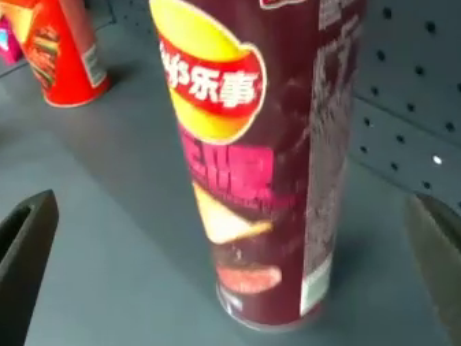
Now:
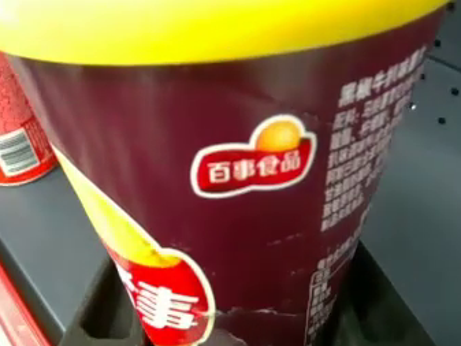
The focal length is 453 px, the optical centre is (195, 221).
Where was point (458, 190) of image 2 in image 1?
hidden
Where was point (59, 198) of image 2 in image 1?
out of view
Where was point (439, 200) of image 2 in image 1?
hidden
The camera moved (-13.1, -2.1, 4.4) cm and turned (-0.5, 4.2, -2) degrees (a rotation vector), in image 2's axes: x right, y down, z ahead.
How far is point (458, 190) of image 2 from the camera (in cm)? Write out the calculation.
Same point in image 1: hidden, so can't triangulate
Estimated depth ≈ 30.1 cm
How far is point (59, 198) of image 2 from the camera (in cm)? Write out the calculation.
Same point in image 1: out of view, so can't triangulate
Estimated depth ≈ 30.4 cm
